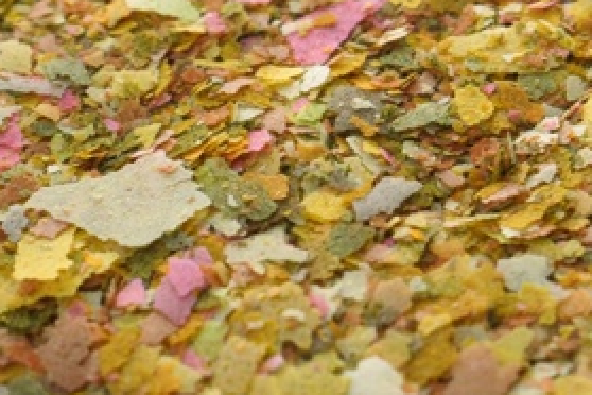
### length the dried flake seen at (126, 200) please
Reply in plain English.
Approximately 0.4 inches.

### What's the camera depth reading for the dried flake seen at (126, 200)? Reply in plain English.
Its depth is about 4.8 inches.

